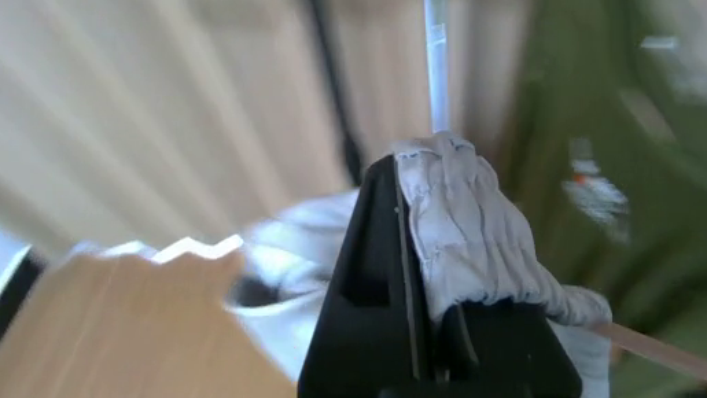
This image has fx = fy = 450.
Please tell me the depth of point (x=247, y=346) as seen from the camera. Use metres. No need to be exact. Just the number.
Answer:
1.3
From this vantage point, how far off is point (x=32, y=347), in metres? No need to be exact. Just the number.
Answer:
1.5
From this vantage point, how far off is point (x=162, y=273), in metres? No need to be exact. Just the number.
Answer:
1.5
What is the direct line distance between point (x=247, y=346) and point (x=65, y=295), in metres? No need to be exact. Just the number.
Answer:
0.7
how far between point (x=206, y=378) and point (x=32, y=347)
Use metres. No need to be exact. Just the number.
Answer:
0.6
